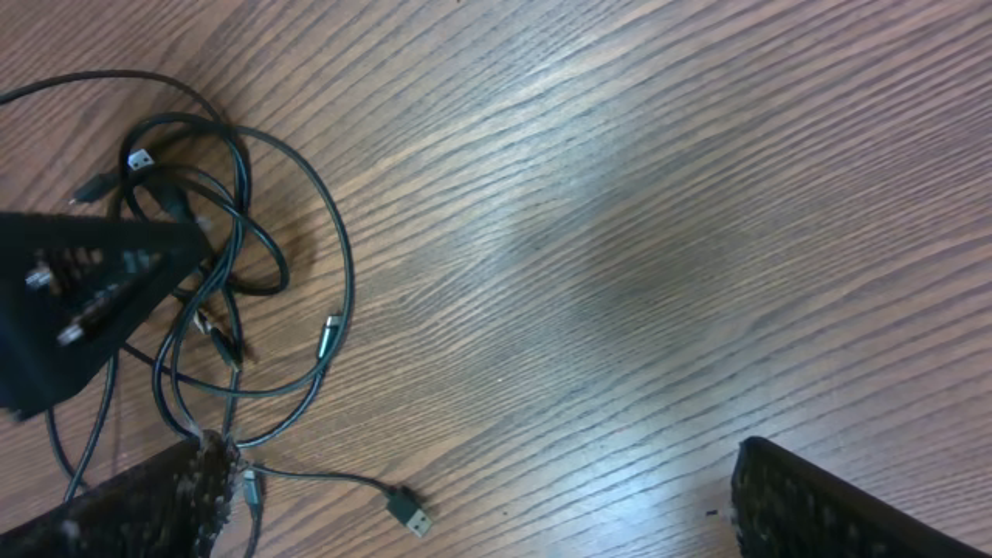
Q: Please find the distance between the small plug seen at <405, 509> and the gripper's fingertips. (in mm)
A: 251 mm
